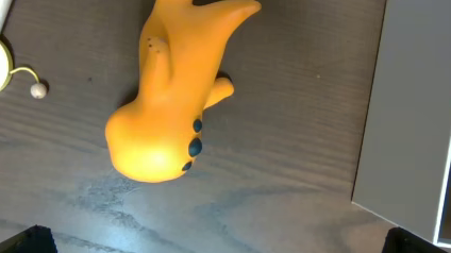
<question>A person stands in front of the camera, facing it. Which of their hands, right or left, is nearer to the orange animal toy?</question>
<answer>right</answer>
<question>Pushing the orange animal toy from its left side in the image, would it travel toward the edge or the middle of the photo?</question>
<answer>the middle</answer>
